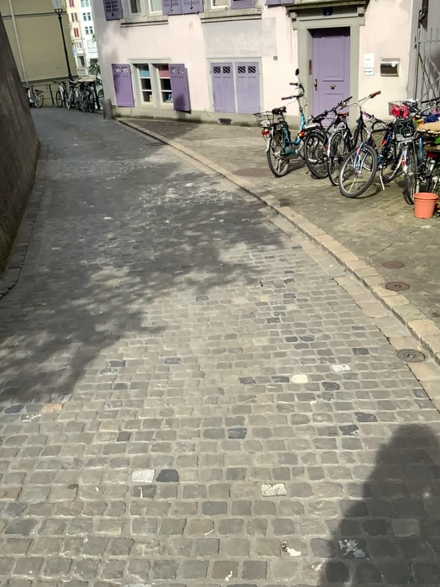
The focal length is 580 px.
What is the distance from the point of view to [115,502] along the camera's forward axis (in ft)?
7.59

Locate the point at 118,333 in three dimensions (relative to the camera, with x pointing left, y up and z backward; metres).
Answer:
(0.68, -0.27, -3.91)

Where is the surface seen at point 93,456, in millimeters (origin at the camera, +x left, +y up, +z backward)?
(563, -725, -2613)

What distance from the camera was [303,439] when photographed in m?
2.68

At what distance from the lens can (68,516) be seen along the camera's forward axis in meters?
2.24

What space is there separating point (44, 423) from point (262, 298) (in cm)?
199

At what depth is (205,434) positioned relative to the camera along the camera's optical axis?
2749mm

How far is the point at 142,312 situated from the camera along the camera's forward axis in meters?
4.24

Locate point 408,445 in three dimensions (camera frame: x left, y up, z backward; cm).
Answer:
(-85, -68, -260)

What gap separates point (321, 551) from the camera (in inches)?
79.7

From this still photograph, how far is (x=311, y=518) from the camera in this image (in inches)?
86.0

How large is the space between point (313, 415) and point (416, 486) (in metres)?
0.66

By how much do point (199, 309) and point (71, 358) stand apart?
1036 millimetres

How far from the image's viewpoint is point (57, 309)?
437cm

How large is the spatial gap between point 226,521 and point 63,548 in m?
0.59

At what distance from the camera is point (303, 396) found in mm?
3048

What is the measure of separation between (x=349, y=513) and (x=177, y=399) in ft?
3.80

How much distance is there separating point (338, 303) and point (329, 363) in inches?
35.5
